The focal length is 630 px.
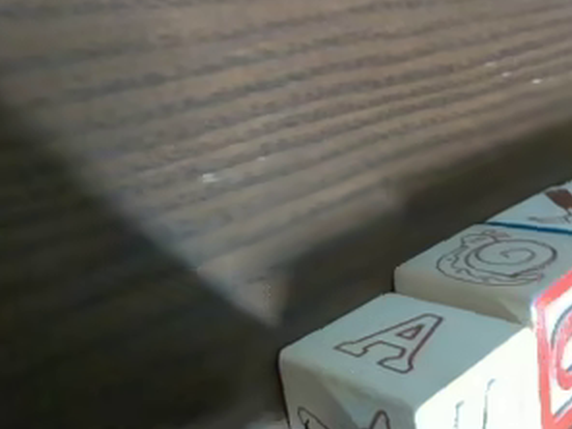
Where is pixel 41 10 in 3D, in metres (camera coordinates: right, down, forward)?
(-0.029, -0.024, 0.078)

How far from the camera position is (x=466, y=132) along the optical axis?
133mm

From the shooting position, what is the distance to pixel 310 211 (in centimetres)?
10.7

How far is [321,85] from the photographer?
10.6 centimetres

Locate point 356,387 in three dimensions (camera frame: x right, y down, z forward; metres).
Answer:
(0.011, 0.026, 0.091)

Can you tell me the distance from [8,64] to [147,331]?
0.04 metres

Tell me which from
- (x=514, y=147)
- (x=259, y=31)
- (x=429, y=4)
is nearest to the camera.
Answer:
(x=259, y=31)

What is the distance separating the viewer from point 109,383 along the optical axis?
0.285 ft

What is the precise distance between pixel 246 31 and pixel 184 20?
0.034ft

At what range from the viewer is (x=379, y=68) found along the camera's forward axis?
0.376 ft

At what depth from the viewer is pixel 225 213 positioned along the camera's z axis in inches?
3.79

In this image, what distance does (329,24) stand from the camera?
0.349 feet

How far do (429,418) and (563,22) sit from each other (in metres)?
0.12

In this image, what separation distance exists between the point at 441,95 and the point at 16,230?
8.5cm

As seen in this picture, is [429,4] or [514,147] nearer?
[429,4]

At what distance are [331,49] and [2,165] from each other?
0.06 m

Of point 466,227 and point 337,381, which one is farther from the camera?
point 466,227

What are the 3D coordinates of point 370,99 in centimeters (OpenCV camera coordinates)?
(1.5, -2.1, 11.4)

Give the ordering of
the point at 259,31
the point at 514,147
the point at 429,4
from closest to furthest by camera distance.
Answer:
the point at 259,31, the point at 429,4, the point at 514,147

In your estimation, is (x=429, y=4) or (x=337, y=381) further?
(x=429, y=4)

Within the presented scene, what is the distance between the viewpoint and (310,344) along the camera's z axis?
105 mm

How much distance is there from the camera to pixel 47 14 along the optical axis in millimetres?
78
